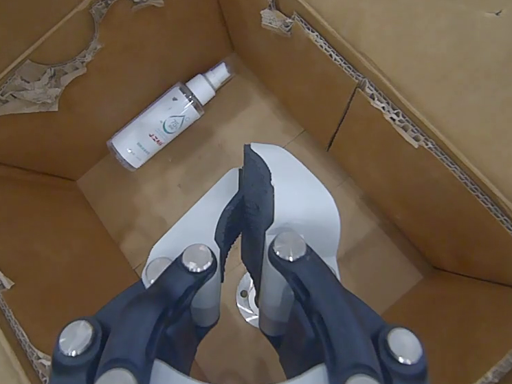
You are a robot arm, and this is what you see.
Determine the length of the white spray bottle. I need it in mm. Approximately 138mm.
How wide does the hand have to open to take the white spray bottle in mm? Maybe 38mm.
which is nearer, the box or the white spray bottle The box, it seems.
